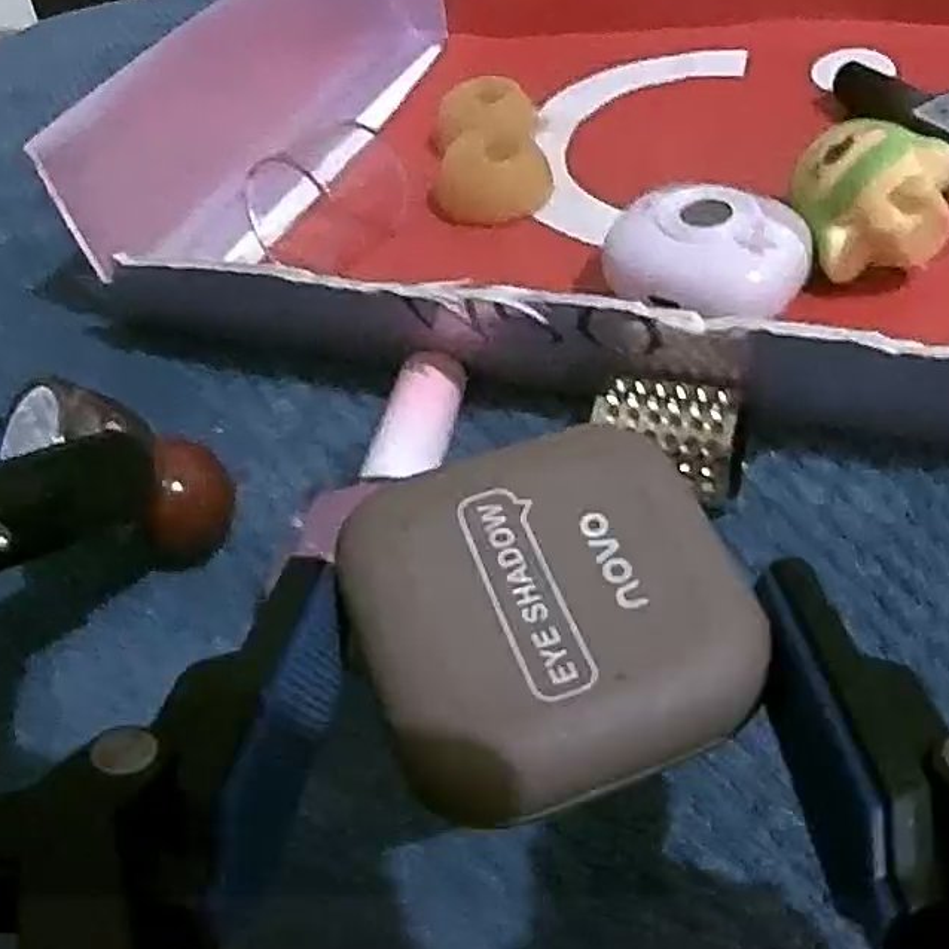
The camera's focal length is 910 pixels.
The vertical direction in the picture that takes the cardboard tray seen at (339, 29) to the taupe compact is down.
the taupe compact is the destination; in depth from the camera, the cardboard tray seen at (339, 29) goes closer
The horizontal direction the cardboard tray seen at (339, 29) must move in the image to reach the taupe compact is right.
